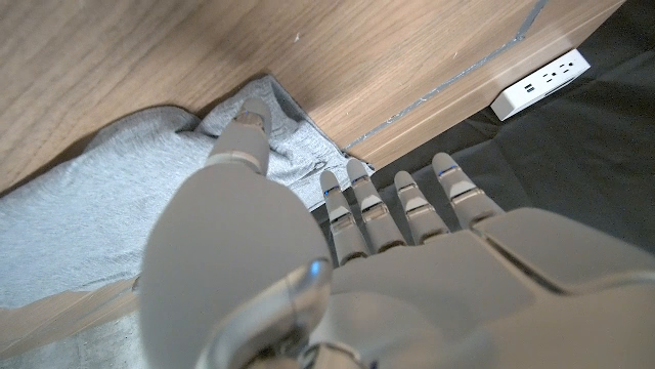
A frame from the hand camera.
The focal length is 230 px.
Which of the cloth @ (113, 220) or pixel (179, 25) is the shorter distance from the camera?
pixel (179, 25)
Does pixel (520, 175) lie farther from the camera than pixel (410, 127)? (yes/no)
Yes
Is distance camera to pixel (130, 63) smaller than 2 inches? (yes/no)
No
